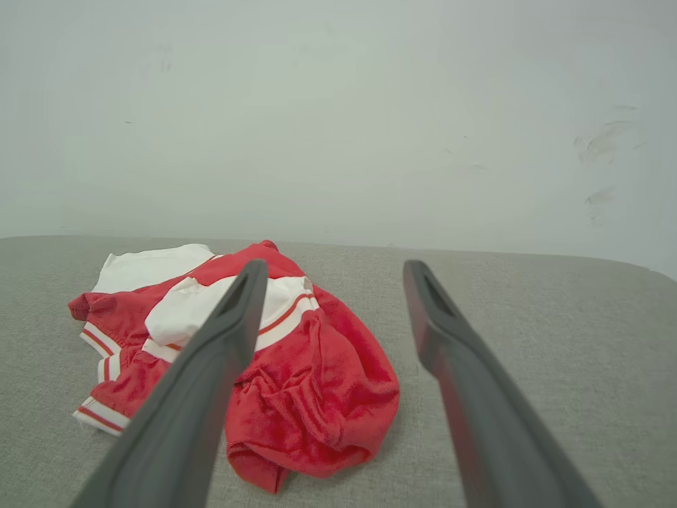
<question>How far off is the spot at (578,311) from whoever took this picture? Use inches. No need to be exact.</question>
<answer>13</answer>
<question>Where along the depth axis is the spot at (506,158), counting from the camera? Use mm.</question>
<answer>579</answer>
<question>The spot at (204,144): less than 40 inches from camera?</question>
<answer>yep</answer>
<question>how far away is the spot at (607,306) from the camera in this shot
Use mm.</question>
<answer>342</answer>
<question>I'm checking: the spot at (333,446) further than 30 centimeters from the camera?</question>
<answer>nope</answer>
